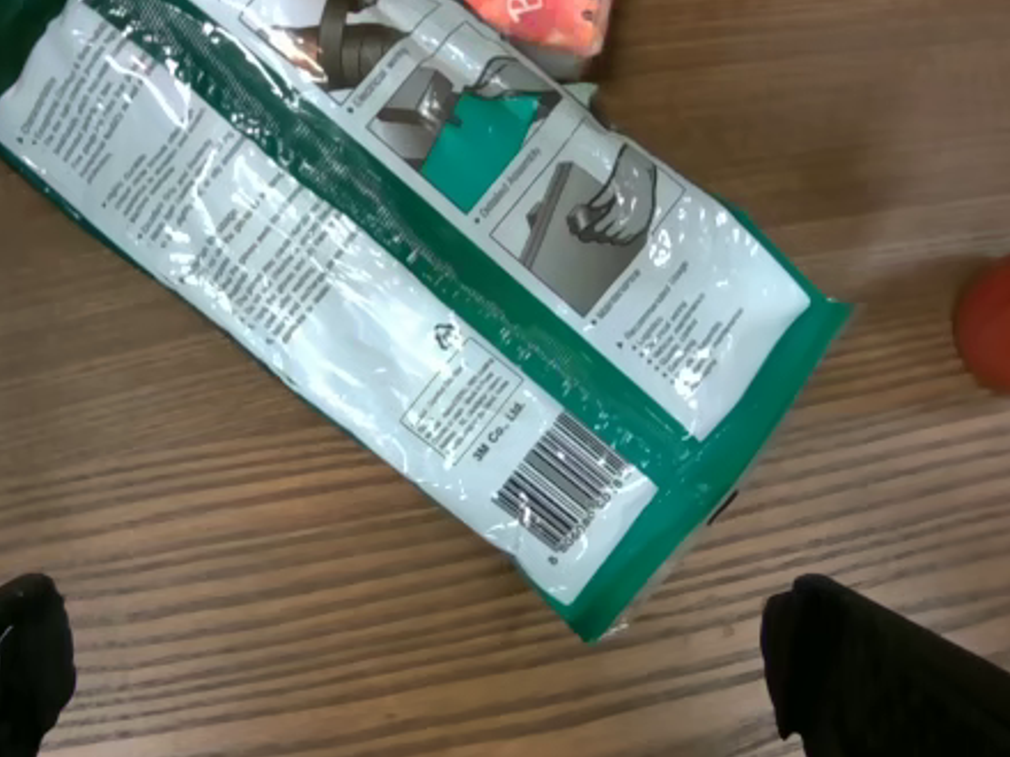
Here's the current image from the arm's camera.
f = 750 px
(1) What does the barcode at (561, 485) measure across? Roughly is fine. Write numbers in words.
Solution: four centimetres
